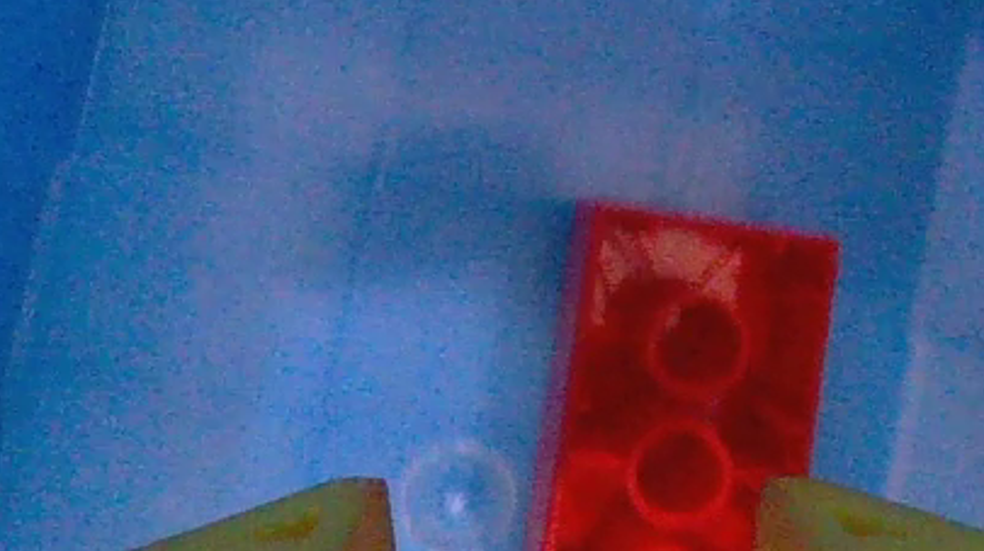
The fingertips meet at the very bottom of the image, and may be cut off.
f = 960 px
> In the photo, does the red brick near (679, 479) appear to the left of the hand?
(A) Yes
(B) No
(B) No
> Along the tool's pointing axis, how far past the tip is the red brick near (679, 479)? A rough figure will do.
0.02 metres
